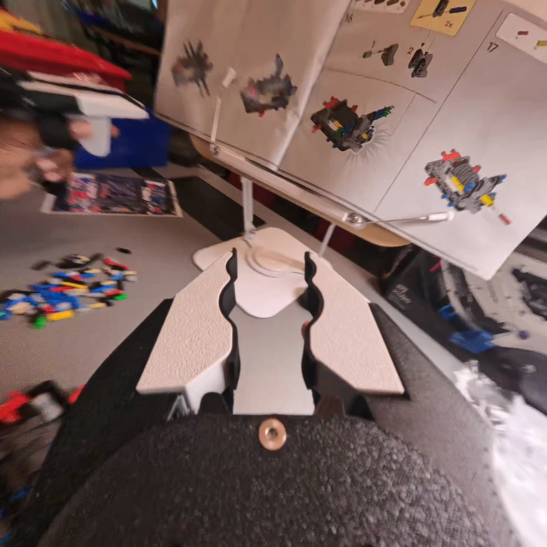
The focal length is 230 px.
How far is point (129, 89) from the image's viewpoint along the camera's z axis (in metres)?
2.552

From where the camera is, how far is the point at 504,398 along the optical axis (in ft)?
1.009

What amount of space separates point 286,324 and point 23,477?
10.20 inches

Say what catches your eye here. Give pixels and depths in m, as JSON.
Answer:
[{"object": "booklet", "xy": [370, 89], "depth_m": 0.221}]

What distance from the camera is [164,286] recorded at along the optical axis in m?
0.316

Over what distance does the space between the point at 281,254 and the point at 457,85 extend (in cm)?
29.9

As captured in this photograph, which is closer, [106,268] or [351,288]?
[351,288]

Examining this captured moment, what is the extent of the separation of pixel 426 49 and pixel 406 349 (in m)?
0.271

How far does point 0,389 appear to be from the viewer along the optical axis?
0.192 meters

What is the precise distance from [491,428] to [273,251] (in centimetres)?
37.7

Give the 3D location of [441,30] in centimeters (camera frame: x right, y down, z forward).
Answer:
(14.4, -20.7, 19.6)

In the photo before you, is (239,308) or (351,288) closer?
(351,288)

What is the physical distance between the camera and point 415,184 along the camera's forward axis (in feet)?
0.745

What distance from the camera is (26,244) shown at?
12.01 inches

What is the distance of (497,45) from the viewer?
0.190 metres

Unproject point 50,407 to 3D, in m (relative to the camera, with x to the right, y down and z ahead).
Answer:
(-0.178, 0.107, 0.183)

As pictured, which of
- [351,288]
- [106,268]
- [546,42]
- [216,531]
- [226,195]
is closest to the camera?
[216,531]

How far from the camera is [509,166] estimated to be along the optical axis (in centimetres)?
20.8
